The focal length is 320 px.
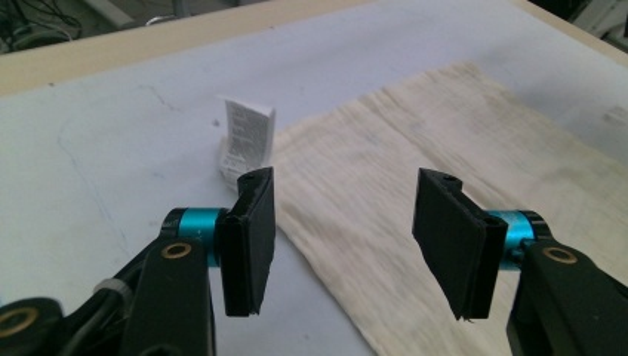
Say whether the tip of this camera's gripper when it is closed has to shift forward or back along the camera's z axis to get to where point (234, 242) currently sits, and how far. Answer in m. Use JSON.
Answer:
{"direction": "back", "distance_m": 0.040}

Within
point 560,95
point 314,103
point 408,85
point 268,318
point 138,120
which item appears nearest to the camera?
point 268,318

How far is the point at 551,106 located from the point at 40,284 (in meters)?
0.456

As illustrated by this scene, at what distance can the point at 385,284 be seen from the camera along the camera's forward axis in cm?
19.0

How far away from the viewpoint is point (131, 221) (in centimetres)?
18.5

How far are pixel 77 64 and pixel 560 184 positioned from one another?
41.6 centimetres

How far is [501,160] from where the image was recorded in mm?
276

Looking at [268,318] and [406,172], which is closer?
[268,318]

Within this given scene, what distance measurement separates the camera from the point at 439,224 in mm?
86

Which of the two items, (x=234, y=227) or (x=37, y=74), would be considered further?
(x=37, y=74)

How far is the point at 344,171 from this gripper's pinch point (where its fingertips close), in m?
0.124

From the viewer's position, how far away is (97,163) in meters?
0.203

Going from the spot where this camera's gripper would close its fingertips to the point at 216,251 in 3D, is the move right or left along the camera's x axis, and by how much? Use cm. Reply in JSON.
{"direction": "left", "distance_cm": 3.2}

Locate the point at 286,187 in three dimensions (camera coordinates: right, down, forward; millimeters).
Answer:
(-19, 6, 218)

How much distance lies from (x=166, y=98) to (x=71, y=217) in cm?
11.0

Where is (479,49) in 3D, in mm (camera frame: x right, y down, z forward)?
(204, -159, 396)

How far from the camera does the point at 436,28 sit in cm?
40.8

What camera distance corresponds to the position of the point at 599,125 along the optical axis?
0.341 meters

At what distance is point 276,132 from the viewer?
0.247 m

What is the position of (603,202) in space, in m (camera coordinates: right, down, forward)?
(0.243, 0.021, 0.268)

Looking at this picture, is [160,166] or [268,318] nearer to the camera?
[268,318]

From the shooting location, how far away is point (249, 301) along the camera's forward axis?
0.246 feet

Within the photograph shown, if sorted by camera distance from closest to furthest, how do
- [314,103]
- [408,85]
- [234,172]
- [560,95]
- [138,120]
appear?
[234,172] → [138,120] → [314,103] → [408,85] → [560,95]

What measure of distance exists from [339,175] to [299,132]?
0.049 metres

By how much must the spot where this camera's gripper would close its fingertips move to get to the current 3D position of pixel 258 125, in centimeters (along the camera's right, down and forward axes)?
(-4.2, -3.8, 7.1)

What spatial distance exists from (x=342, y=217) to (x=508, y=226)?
0.466 ft
